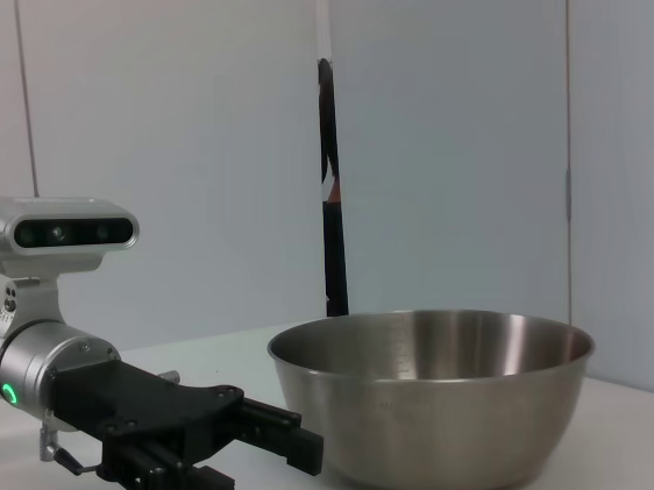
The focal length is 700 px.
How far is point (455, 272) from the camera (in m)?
0.84
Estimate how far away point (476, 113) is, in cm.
77.9
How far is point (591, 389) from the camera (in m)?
0.67
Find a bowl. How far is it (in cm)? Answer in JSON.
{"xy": [429, 397], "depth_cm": 40.2}
